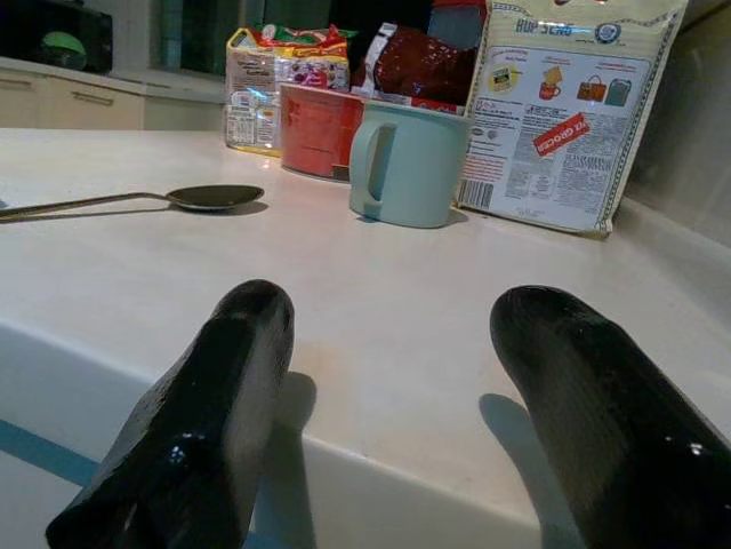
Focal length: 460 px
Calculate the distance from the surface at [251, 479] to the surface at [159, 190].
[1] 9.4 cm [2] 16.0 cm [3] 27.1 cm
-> [3] 27.1 cm
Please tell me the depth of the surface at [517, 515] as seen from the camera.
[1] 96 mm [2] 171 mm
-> [1] 96 mm
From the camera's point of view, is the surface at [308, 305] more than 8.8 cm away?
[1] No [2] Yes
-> [2] Yes
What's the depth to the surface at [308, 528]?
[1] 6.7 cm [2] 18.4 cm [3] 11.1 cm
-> [3] 11.1 cm
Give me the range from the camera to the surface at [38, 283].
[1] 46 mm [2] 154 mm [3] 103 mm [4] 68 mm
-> [2] 154 mm
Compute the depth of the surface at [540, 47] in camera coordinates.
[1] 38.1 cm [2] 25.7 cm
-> [1] 38.1 cm
